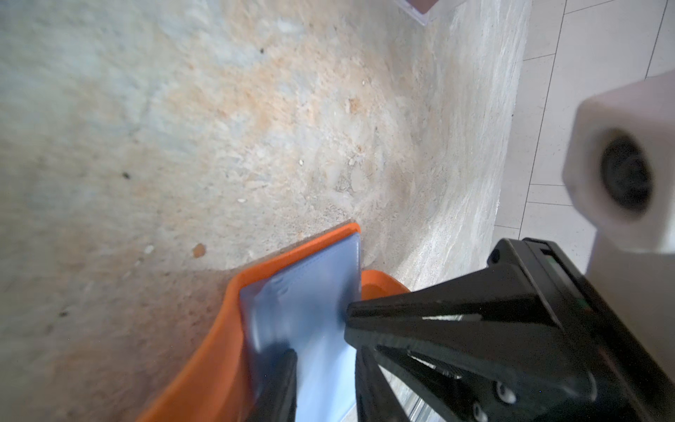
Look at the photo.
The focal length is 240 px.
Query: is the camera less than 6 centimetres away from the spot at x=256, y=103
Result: No
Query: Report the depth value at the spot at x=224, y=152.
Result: 7 centimetres
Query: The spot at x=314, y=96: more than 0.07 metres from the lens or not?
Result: Yes
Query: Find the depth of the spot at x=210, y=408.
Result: 8 centimetres
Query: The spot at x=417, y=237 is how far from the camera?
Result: 20 centimetres
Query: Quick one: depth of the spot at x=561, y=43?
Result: 47 centimetres
